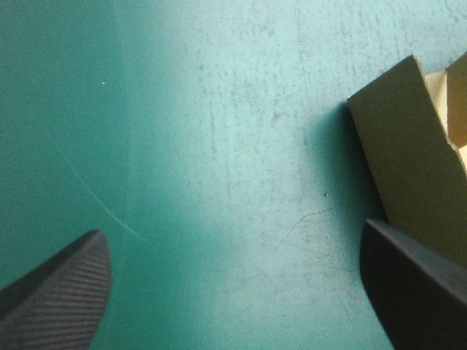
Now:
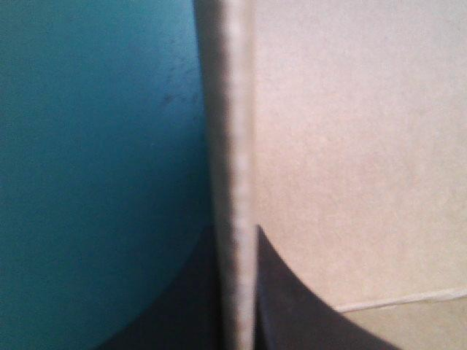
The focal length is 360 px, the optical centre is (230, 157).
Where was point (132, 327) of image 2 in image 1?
on the gripper
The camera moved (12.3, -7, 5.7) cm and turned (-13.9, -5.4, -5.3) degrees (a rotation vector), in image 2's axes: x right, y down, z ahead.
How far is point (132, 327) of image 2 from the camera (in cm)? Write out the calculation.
Match in image 1: it moves with the camera, so can't triangulate
Depth by eye ≈ 6.5 cm
